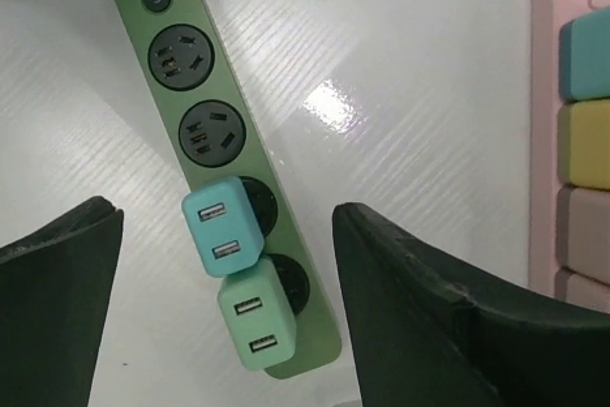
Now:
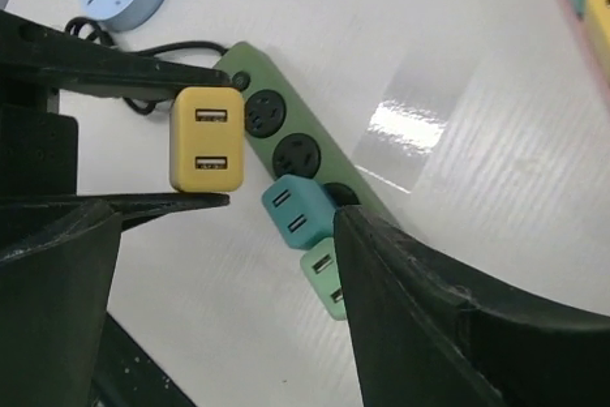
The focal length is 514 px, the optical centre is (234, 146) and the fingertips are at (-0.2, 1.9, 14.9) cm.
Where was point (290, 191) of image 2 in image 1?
[225, 205]
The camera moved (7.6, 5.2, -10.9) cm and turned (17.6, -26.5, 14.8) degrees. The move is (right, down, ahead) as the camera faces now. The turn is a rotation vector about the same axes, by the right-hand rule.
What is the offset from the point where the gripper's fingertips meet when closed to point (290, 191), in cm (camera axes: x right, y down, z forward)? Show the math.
In image 1: (225, 205)
Lens distortion: small
With the camera's turn undone = (225, 205) rotated by (-17.6, 26.5, -14.8) degrees = (534, 361)
Disparity in x = 534 - 290 = 244 px
Pixels from centre = 534 - 234 = 300 px
Depth = (focal length * move right - pixels from centre * move ahead) / disparity = (514 * 7.6 - 300 * (-10.9)) / 244 = (3906.4 - (-3270)) / 244 = 7176.4 / 244 = 29.4 cm
Right of the camera = (x - centre x) * depth / focal length = (290 - 234) * 29.4 / 514 = 3.2 cm
Down from the camera = (y - centre y) * depth / focal length = (191 - 146) * 29.4 / 514 = 2.6 cm
From the fingertips = (right, down, depth) - fingertips = (3.2, 2.6, 29.4) - (-0.2, 1.9, 14.9) = (3.4, 0.7, 14.5) cm
Would closing now pinch that exact spot? no
